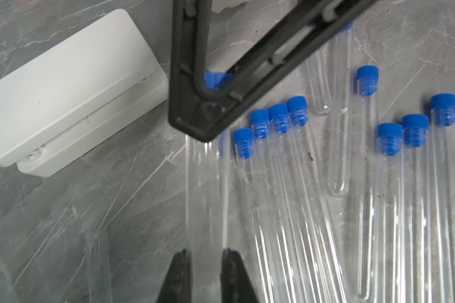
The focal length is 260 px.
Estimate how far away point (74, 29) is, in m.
0.296
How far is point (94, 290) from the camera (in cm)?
19.3
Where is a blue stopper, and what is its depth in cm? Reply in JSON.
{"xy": [391, 129], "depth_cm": 19.0}
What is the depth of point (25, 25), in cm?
31.2
